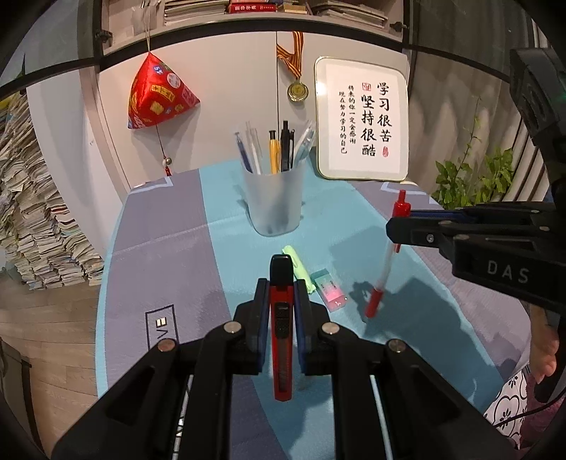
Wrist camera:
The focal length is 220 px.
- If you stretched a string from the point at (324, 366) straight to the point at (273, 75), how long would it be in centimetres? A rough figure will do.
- Roughly 66 centimeters.
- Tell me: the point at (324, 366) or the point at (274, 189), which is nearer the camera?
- The point at (324, 366).
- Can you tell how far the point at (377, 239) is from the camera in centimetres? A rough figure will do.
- Roughly 28 centimeters.
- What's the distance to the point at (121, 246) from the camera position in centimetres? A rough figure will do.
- Roughly 27 centimeters.
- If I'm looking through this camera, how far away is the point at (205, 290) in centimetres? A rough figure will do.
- Roughly 23 centimeters.
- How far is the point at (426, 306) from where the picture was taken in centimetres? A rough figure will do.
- Roughly 20 centimeters.
